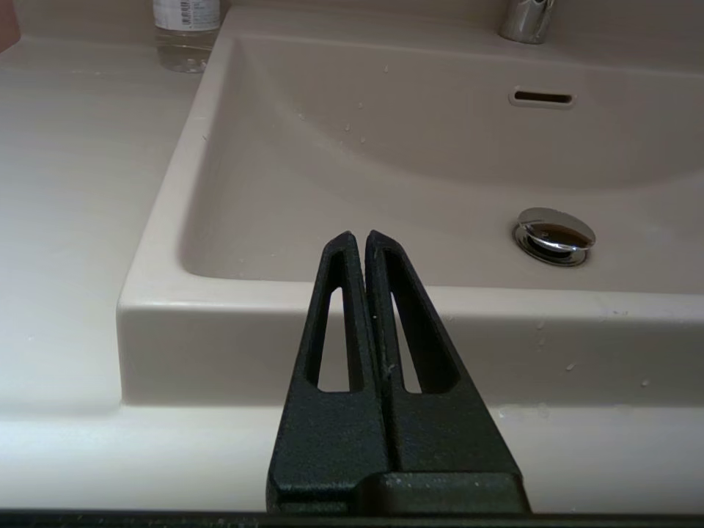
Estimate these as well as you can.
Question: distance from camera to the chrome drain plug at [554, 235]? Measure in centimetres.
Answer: 44.5 centimetres

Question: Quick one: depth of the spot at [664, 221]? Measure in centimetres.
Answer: 49.6 centimetres

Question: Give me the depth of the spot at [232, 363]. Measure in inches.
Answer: 7.2 inches

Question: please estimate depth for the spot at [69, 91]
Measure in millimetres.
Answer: 415 millimetres

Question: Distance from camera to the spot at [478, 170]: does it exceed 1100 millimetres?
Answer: no

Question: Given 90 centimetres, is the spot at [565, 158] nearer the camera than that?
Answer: yes

